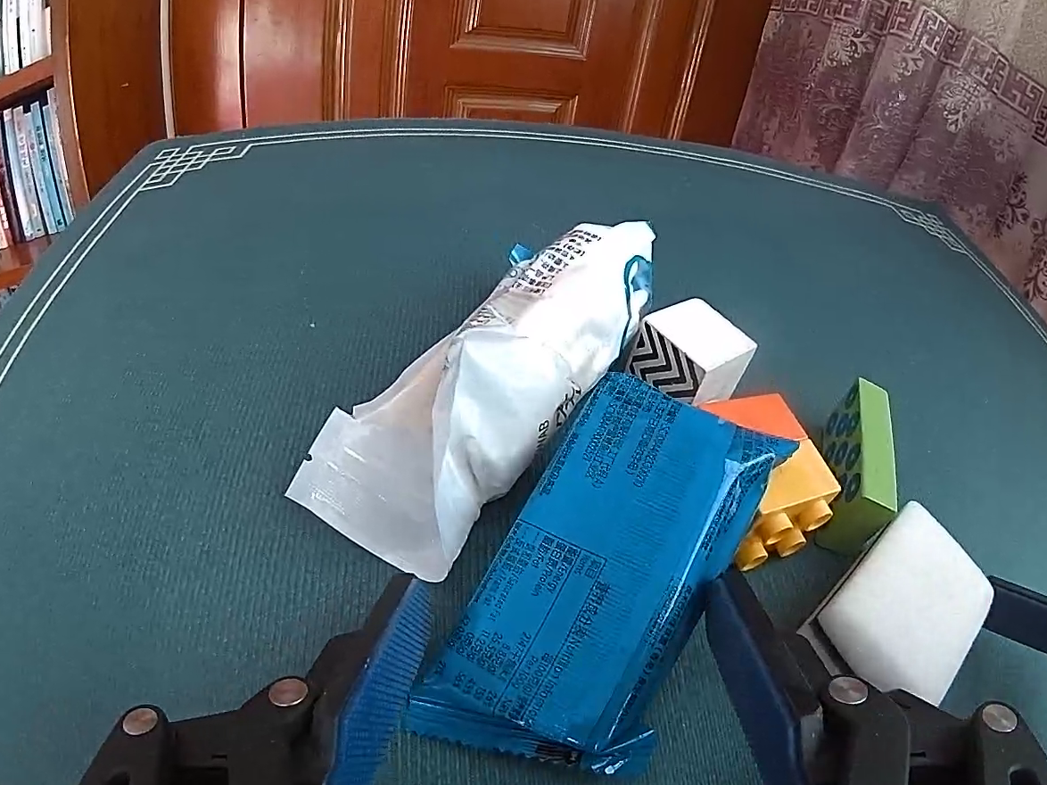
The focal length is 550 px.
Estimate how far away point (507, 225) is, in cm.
26.4
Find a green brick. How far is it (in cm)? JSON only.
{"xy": [858, 441], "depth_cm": 16.5}
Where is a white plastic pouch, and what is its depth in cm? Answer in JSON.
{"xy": [401, 473], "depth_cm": 12.4}
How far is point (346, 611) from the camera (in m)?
0.129
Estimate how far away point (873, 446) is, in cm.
16.2
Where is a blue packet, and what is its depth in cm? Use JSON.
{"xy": [565, 642], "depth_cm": 10.8}
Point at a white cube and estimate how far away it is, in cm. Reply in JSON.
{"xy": [689, 352], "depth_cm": 17.1}
